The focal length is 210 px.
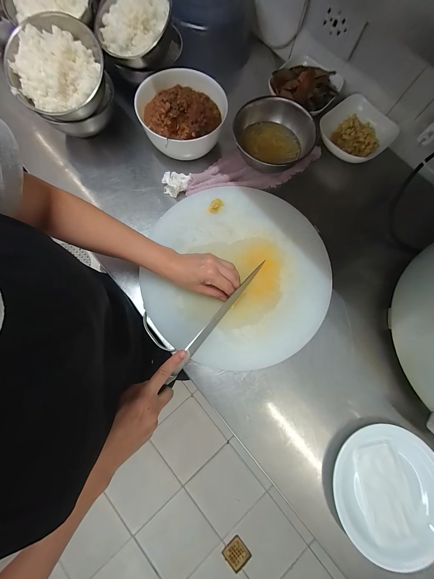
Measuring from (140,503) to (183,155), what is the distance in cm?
148.1

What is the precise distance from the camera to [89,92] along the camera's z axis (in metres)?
0.379

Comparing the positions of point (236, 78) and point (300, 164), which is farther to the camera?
point (236, 78)

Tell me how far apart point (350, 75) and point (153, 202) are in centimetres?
54.6

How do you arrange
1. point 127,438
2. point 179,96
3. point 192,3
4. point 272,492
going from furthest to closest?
point 272,492 → point 192,3 → point 179,96 → point 127,438

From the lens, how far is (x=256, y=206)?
451mm

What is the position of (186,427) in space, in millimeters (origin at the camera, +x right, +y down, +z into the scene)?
(-166, 742, 1128)

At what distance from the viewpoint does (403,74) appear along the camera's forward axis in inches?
17.89

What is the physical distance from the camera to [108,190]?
46.2 centimetres

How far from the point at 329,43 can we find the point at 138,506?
71.11 inches

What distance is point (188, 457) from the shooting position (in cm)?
109.9

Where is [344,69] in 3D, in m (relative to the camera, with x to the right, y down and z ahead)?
(0.293, -0.506, 0.484)

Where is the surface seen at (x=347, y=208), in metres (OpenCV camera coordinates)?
(0.351, -0.219, 0.568)

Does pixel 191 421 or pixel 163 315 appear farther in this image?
pixel 191 421

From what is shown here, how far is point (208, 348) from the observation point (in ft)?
1.239

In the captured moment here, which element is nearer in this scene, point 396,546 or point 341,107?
point 396,546

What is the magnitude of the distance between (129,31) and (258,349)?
26.07 inches

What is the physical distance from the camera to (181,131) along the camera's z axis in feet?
1.493

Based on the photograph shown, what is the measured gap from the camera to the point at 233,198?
450 mm

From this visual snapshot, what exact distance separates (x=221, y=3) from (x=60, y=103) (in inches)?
18.44

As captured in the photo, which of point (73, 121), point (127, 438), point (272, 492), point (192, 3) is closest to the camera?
point (127, 438)

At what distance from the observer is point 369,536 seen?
0.327 meters

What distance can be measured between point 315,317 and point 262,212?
23.9 centimetres
